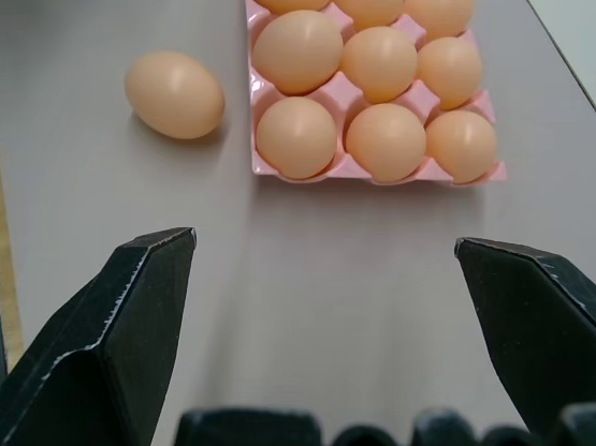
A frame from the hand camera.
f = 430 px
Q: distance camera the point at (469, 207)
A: approximately 24.4 centimeters
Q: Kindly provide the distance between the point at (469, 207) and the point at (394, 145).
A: approximately 7.3 centimeters
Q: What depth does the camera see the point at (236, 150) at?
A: approximately 22.8 centimeters
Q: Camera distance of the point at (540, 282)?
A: approximately 7.2 centimeters
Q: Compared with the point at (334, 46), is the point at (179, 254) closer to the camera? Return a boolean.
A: true
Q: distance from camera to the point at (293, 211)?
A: approximately 22.0 centimeters
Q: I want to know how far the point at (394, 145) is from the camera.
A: approximately 20.3 centimeters
